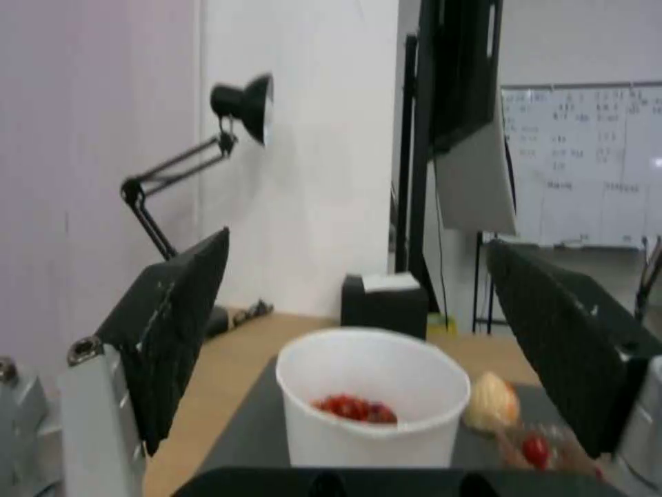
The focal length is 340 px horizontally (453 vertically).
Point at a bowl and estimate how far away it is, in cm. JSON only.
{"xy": [385, 366], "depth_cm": 49.8}
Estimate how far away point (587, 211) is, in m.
2.706
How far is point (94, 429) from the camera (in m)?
0.061
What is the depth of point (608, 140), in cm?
265.5
